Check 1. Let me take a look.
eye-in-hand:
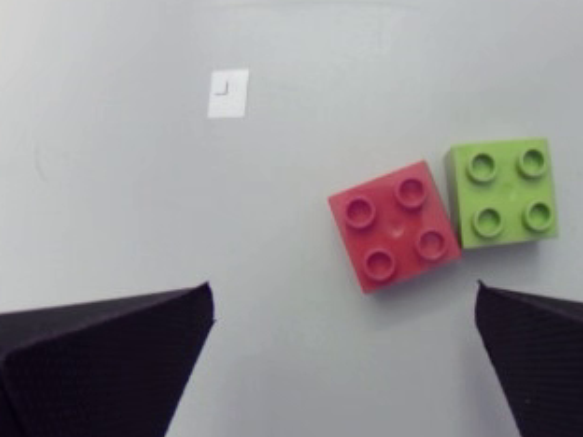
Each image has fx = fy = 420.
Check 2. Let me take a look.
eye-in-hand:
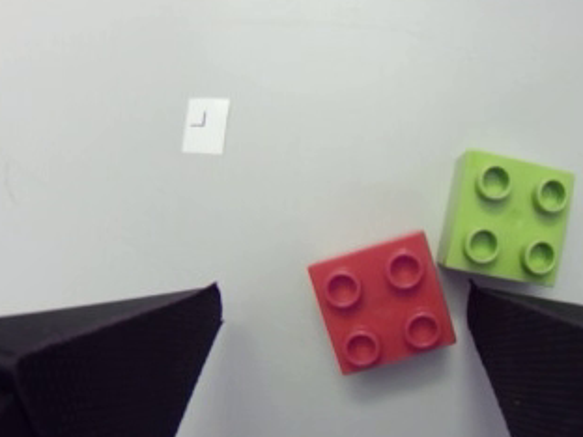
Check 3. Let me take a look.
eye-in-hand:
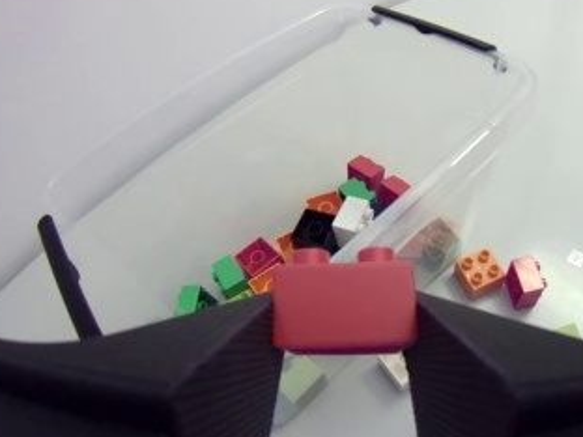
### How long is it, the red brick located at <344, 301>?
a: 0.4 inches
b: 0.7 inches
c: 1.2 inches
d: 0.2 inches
c

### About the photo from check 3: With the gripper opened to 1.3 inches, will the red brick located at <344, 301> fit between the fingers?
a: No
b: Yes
b

